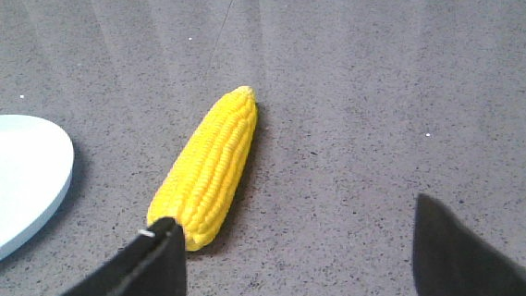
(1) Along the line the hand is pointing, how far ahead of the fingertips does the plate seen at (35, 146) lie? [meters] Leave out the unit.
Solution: 0.28
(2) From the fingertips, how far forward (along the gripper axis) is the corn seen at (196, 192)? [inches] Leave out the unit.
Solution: 7
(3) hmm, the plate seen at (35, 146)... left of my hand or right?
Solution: left
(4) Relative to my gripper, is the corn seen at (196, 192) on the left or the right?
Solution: left
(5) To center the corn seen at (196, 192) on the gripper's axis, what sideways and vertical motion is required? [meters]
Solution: 0.07 left, then 0.08 down
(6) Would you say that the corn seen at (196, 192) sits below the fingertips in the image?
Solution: no
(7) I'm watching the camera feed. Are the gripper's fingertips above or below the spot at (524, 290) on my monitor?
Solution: above
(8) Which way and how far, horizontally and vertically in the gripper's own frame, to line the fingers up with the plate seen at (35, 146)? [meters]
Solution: 0.24 left, then 0.09 down
